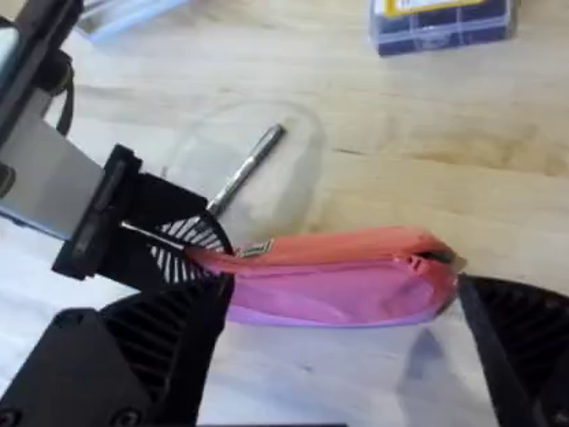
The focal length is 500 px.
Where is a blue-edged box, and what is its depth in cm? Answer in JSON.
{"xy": [441, 21], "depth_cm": 46.3}
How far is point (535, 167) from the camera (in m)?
0.432
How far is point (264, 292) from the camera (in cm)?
39.3
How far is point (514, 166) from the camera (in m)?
0.438
